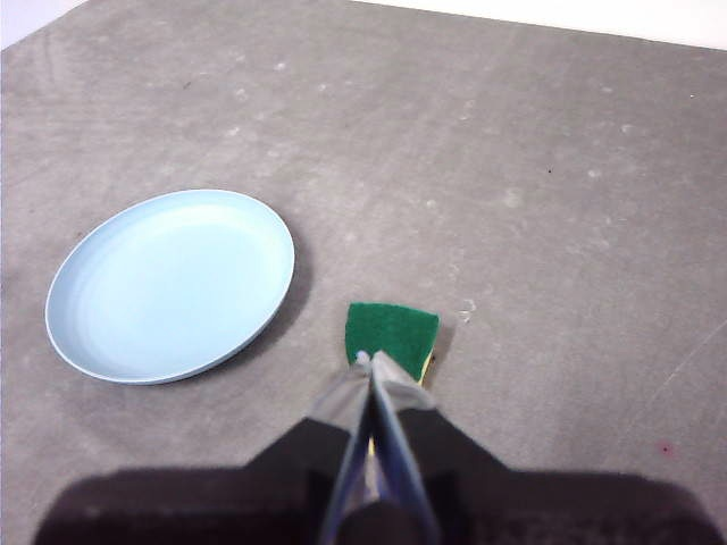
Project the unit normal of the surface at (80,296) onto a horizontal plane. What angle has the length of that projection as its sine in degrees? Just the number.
22
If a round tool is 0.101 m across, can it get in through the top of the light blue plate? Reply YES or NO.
YES
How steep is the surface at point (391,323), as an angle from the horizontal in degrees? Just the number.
4
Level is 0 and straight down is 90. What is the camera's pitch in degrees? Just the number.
51
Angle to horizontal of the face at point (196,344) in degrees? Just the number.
3
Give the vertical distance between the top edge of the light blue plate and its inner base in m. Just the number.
0.018
